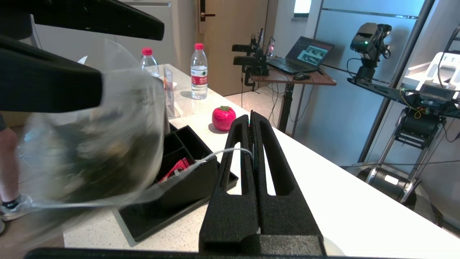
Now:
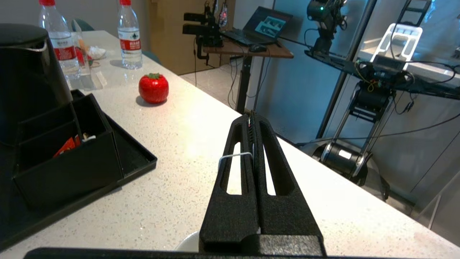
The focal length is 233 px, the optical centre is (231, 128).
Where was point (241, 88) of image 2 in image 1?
[283, 112]
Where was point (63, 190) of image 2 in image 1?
[180, 198]
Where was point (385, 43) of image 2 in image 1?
[431, 72]
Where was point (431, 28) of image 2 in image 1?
out of view
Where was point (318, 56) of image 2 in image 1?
[361, 83]
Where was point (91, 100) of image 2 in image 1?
[190, 130]
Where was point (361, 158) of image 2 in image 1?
[409, 184]
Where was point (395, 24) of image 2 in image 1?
[442, 53]
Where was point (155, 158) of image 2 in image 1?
[237, 177]
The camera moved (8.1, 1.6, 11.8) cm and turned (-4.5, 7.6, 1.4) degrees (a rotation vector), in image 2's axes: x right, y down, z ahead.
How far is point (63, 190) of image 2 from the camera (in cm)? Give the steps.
Same point in image 1: (180, 198)
Lens distortion: small
Without the rotation = (180, 198) rotated by (4.5, -7.6, -1.4) degrees = (149, 182)
Shift in x = 149 - 63 = 86 px
Pixels from centre = 149 - 231 = -82 px
Depth = (focal length * move right - pixels from centre * move ahead) / shift = (233 * 8.1 - (-82) * 11.8) / 86 = (1887.3 - (-967.6)) / 86 = 2854.9 / 86 = 33.2 cm
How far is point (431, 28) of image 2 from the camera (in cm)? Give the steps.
Same point in image 1: out of view, so can't triangulate
Depth ~ 141.9 cm
